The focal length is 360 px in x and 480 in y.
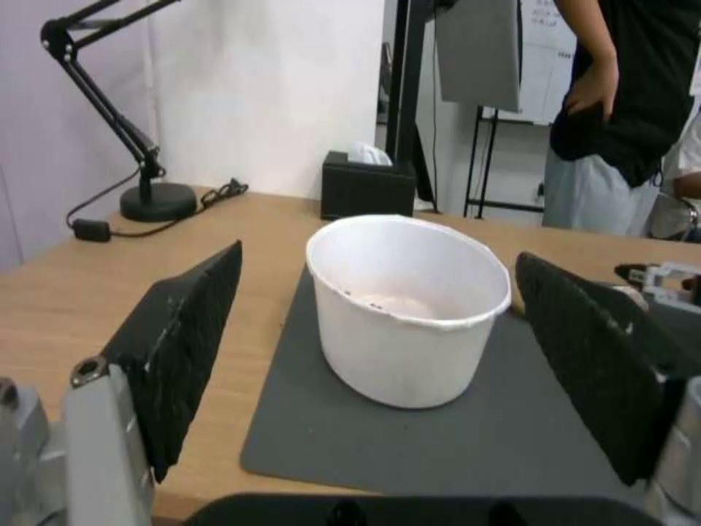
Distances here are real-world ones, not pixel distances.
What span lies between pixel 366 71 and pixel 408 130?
0.208 m

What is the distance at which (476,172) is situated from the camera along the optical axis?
2807mm

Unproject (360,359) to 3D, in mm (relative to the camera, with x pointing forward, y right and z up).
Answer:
(339, 10, -68)

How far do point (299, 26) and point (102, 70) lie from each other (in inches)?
17.44

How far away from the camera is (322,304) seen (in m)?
0.356

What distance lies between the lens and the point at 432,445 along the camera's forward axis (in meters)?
0.322

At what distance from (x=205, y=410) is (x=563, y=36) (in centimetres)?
295.8

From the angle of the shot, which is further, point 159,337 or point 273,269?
point 273,269

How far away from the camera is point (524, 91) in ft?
8.376

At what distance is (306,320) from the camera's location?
46.3 cm

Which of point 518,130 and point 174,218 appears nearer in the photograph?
point 174,218

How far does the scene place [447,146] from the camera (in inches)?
110.11

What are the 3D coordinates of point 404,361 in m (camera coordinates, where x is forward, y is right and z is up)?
(0.322, 0.050, -0.067)

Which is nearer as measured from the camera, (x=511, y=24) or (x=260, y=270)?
(x=260, y=270)

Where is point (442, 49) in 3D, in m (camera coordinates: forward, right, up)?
(1.836, 0.483, 0.836)

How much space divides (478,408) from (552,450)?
69 mm

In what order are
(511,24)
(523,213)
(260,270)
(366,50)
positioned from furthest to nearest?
(523,213) > (511,24) > (366,50) > (260,270)

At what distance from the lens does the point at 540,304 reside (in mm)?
115

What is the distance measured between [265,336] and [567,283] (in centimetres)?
37.6

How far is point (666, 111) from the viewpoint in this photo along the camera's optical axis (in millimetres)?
1007

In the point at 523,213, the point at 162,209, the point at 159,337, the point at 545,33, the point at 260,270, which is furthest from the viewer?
the point at 523,213

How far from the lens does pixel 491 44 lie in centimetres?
161.4

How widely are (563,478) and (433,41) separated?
104.11 inches
